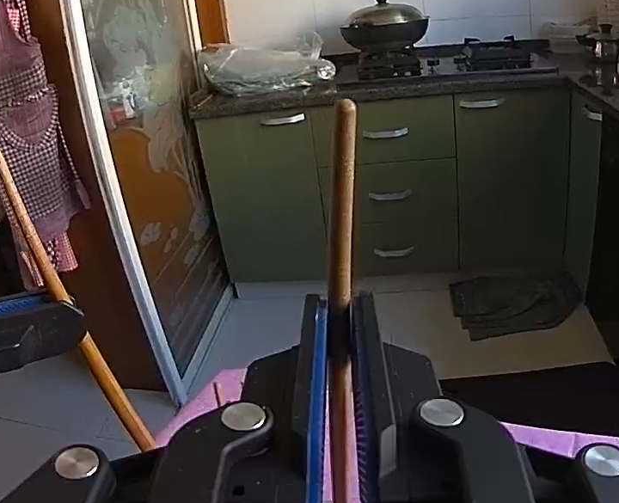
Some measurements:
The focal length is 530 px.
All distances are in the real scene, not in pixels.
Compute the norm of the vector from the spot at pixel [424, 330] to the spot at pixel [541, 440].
135.0 cm
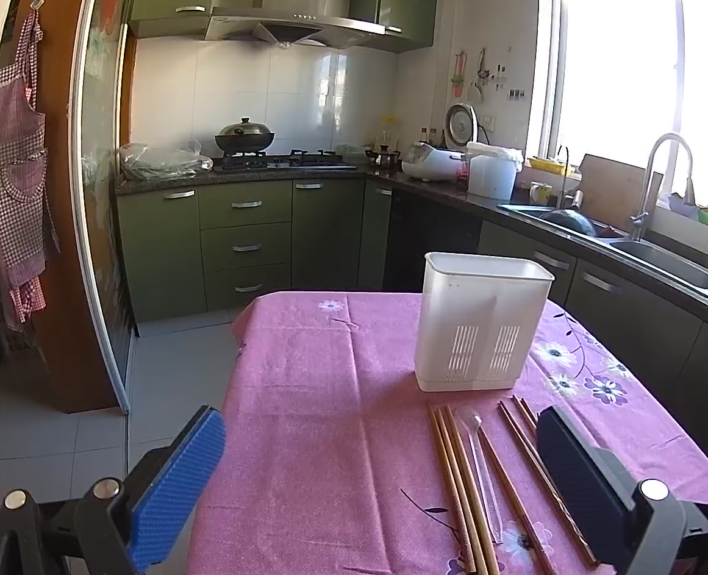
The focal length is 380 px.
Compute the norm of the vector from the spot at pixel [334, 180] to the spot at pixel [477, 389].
163.5 cm
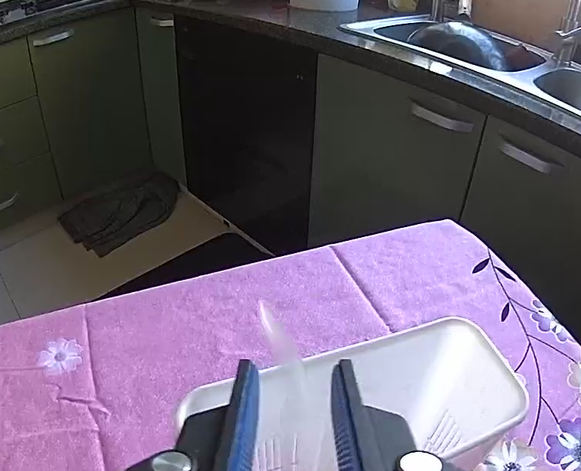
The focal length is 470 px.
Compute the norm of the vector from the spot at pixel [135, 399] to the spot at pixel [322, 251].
24.7 cm
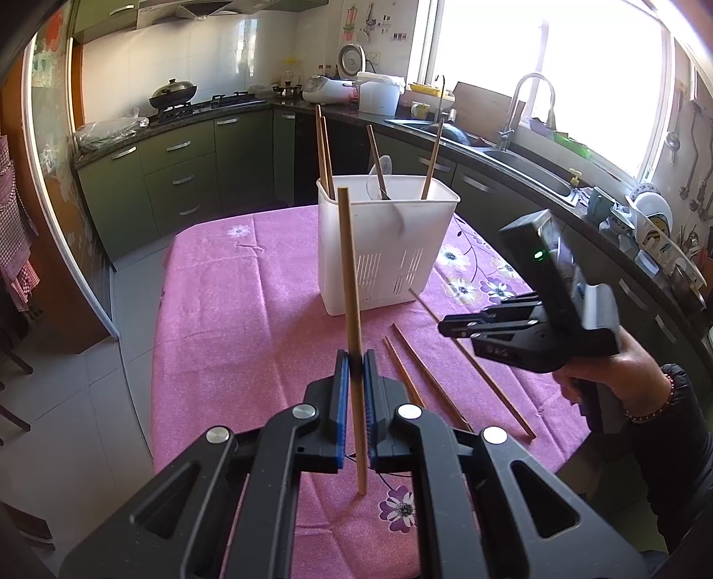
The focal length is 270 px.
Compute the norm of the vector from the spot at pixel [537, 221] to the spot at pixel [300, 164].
157.1 cm
